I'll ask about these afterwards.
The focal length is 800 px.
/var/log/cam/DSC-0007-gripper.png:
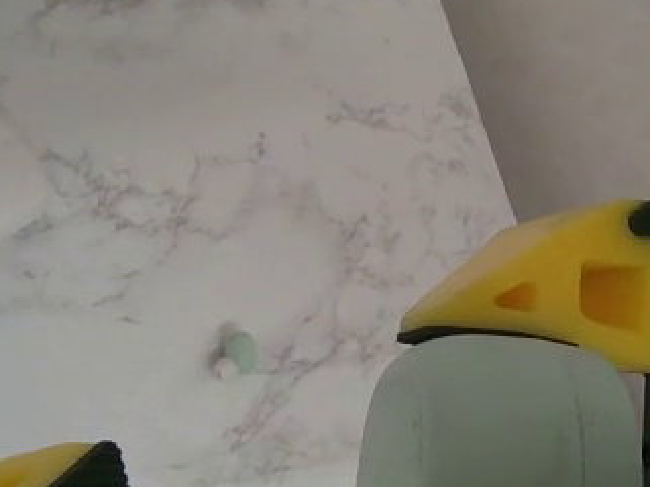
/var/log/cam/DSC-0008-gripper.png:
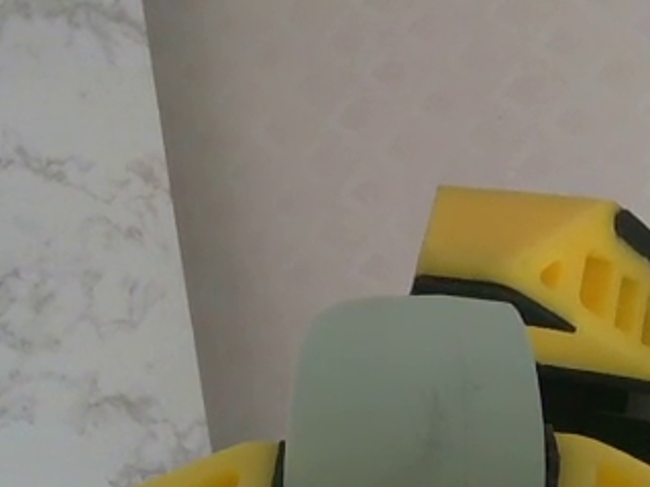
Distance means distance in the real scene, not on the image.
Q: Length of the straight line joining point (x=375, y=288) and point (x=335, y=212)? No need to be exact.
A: 8 centimeters
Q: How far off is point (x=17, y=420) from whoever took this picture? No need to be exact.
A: 49 centimeters
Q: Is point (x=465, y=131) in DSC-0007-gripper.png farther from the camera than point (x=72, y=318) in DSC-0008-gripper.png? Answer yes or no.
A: yes
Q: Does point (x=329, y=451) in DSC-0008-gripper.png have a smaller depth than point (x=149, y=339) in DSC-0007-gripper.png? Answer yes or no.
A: yes
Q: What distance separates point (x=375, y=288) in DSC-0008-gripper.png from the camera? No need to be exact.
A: 72 centimeters
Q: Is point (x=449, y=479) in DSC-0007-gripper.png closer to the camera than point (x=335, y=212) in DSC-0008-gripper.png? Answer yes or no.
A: yes
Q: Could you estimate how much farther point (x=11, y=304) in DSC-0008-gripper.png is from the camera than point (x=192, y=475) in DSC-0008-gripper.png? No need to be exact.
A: 41 centimeters
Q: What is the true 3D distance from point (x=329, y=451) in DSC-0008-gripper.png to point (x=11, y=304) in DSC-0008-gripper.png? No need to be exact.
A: 46 centimeters
